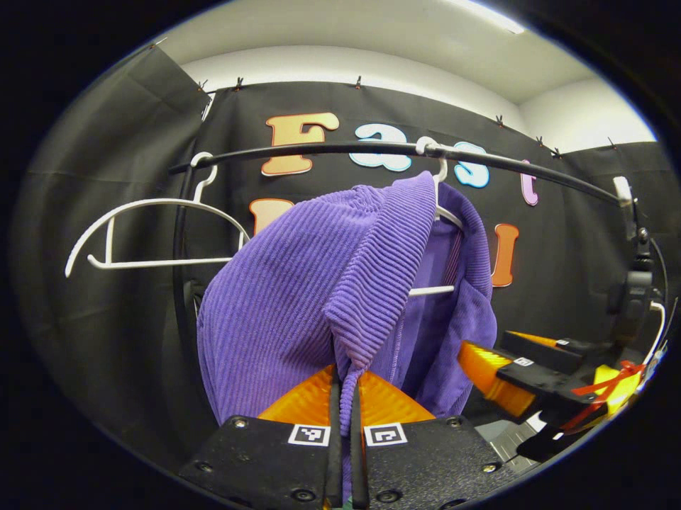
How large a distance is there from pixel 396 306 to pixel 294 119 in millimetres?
888

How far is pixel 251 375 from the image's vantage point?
4.80 inches

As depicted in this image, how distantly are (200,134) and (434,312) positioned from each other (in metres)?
1.057

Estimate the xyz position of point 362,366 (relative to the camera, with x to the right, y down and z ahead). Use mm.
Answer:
(12, 72, 115)

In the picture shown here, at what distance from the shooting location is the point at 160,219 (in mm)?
563

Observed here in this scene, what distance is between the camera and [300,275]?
0.136 metres

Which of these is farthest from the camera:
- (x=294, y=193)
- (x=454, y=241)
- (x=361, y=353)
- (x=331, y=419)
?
(x=294, y=193)

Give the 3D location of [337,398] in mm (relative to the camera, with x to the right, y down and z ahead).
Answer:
(-2, 79, 90)

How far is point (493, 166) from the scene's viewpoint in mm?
210

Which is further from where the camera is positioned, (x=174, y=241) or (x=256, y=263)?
(x=174, y=241)

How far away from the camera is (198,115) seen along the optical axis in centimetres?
67.0

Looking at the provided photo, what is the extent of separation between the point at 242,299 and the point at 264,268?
27mm

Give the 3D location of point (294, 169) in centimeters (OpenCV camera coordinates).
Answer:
(-15.7, -32.5, 70.2)

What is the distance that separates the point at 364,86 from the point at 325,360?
1121 mm

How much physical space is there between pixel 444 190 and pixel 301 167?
1.934 ft

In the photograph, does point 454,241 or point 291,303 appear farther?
point 454,241

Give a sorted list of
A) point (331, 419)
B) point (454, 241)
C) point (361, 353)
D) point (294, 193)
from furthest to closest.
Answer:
point (294, 193)
point (454, 241)
point (361, 353)
point (331, 419)

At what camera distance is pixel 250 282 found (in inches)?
5.17

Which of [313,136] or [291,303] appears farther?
[313,136]

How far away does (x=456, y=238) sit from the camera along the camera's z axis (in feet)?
0.814

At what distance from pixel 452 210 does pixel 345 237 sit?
0.167 metres

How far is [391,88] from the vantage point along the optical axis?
0.768 meters

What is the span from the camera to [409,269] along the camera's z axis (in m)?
0.131
